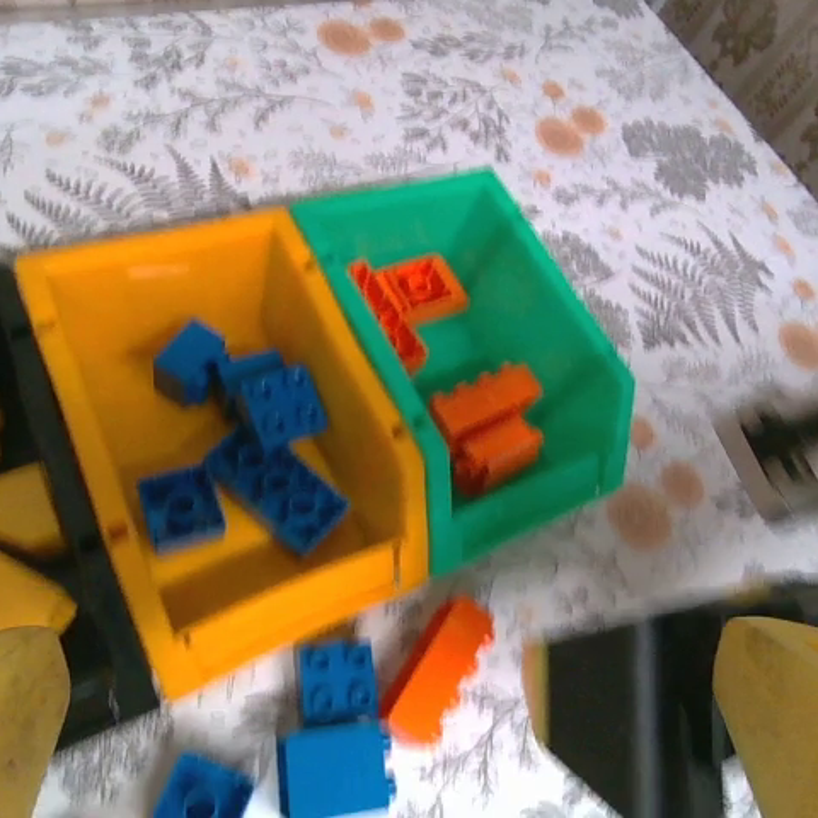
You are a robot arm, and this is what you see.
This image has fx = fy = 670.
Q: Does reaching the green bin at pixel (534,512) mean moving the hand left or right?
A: right
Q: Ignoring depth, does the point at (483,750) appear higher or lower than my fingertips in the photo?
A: lower
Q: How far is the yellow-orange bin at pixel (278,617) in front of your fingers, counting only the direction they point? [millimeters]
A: 133
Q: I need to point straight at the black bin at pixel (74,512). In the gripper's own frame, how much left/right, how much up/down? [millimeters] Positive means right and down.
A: [-106, 58]
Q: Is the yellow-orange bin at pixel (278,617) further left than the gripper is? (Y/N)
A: Y
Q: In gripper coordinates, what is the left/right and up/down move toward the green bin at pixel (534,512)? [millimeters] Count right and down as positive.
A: [73, 112]
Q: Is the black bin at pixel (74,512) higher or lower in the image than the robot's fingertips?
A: higher
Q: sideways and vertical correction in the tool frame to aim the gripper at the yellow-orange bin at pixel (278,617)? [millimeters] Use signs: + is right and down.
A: [-42, 119]
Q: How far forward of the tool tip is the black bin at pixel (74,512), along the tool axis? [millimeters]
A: 119
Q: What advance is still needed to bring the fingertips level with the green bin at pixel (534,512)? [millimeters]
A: 198
